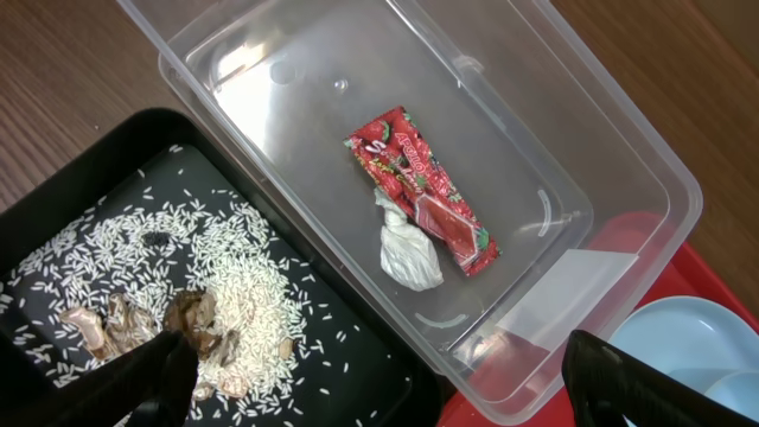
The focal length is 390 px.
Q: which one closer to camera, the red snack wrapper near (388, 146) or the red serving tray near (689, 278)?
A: red snack wrapper
